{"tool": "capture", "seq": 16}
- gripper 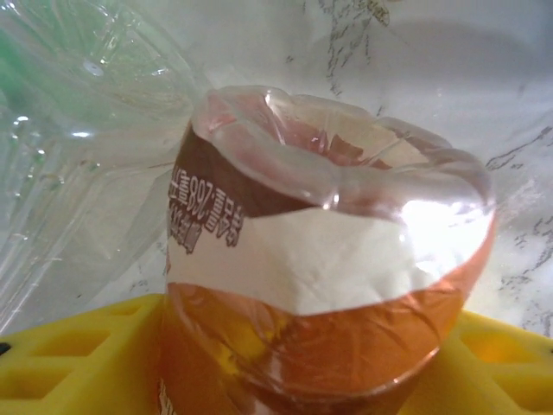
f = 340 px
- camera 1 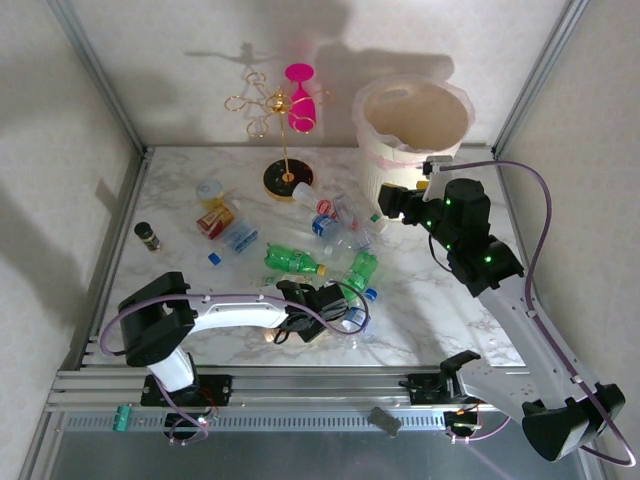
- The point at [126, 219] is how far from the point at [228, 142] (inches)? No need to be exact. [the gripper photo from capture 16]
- 3 inches.
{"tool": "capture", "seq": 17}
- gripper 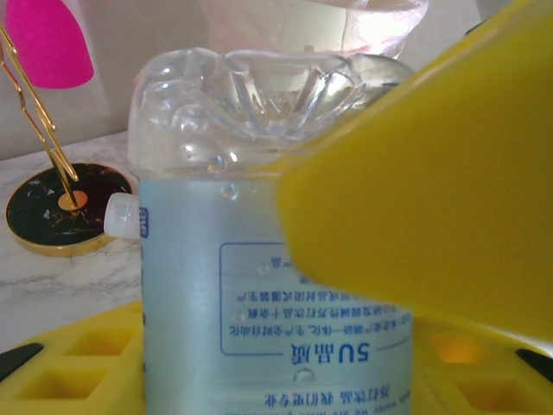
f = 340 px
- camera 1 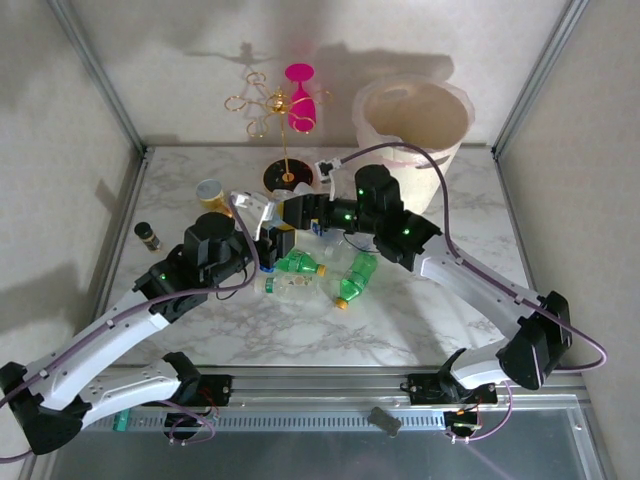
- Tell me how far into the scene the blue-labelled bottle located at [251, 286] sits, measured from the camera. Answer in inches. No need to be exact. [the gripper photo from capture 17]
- 2 inches.
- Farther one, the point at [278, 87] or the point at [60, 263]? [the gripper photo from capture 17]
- The point at [60, 263].
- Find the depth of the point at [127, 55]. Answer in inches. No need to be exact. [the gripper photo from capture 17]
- 21 inches.
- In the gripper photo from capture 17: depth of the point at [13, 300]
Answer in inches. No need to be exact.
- 15 inches.
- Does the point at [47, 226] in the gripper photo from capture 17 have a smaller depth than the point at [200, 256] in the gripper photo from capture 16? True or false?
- False.
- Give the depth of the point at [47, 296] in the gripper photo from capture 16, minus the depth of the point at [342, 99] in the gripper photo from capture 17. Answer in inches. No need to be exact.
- 3 inches.
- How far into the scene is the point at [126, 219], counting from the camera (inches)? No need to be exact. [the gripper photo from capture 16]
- 5 inches.
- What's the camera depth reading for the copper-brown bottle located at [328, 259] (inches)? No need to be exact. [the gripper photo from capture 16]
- 2 inches.
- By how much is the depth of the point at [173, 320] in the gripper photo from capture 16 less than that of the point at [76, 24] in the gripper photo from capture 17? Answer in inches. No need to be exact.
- 13 inches.
